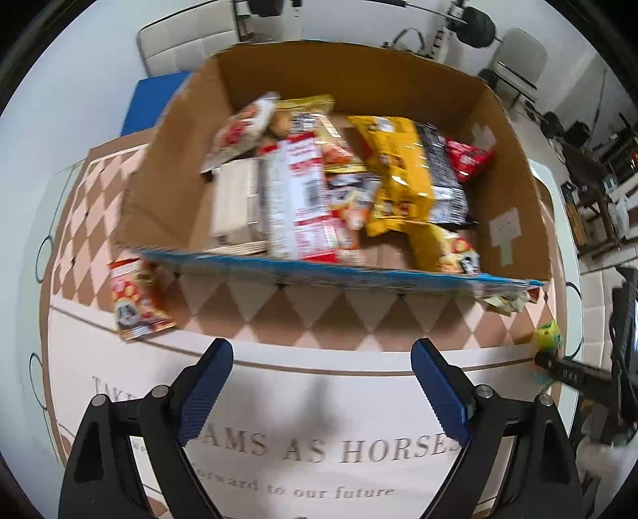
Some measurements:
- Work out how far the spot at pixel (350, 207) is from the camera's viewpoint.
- Approx. 19.9 cm.
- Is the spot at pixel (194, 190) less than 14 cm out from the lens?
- No.
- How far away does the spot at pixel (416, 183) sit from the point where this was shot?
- Approx. 20.8 cm.
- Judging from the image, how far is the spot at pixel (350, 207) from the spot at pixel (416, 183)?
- Approx. 7.2 cm.
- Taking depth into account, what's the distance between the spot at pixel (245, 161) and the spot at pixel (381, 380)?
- Approx. 25.6 cm.
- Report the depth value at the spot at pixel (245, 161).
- Approx. 22.5 cm.
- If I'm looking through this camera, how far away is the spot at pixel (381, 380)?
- Approx. 21.5 cm.
